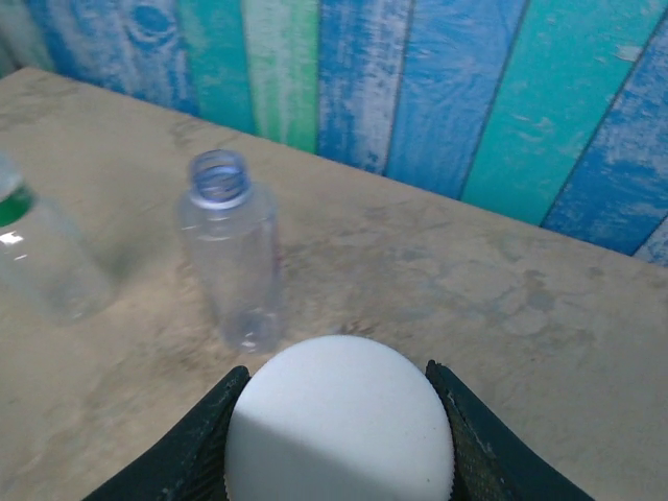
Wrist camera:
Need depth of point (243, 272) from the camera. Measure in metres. 0.251
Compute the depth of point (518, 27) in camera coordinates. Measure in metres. 0.343
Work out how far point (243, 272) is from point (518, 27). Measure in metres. 0.307
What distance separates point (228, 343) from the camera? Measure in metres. 0.333
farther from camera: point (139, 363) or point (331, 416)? point (139, 363)
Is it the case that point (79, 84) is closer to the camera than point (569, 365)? Nope.
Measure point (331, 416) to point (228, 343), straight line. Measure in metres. 0.281
